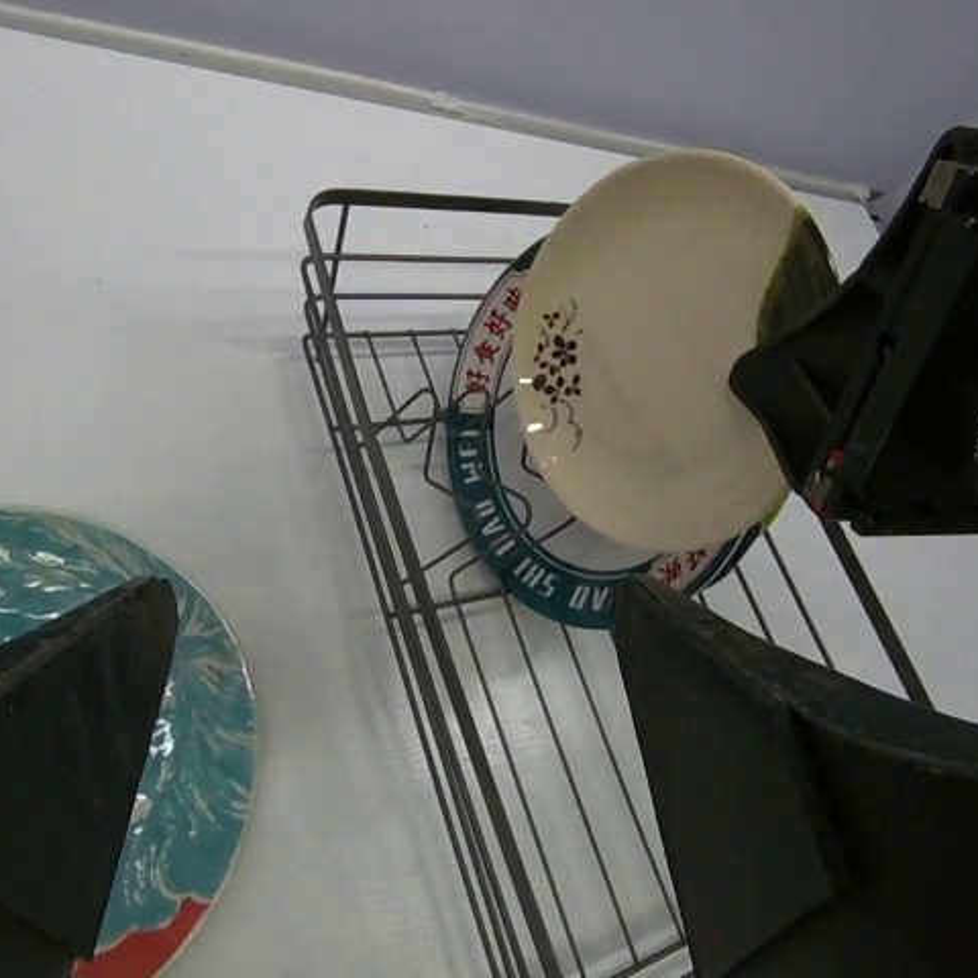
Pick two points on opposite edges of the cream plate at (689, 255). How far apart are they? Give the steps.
True size ≈ 15.5 cm
Edges: (617, 540), (713, 153)
Size in pixels = √((713 - 617)² + (540 - 153)²) = 399 px
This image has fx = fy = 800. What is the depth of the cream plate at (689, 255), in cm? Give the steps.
Depth = focal length · true size / size in pixels = 800 · 15.5 / 399 = 31.1 cm
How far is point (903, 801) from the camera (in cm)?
6.1
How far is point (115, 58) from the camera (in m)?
0.520
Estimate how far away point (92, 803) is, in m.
0.113
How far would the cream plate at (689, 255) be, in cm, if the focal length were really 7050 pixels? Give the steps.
Depth = focal length · true size / size in pixels = 7050 · 15.5 / 399 = 273.9 cm
